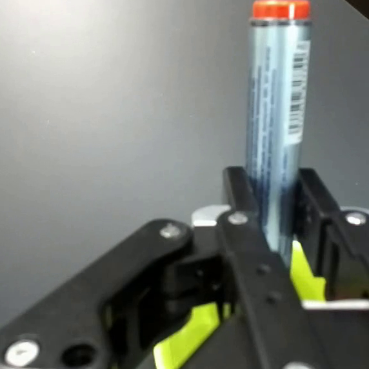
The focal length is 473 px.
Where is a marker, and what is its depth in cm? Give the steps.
Location: (278, 105)
Edge pixels: (247, 129), (303, 130)
Apparent span = √((303 − 247)² + (130 − 129)²) = 56 px
True span ≈ 1.8 cm
Distance from the camera = focal length × true span ÷ apparent span = 473 × 1.8 ÷ 56 = 15.2 cm
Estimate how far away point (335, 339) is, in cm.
8.7
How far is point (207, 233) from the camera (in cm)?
13.0
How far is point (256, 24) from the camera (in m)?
0.146
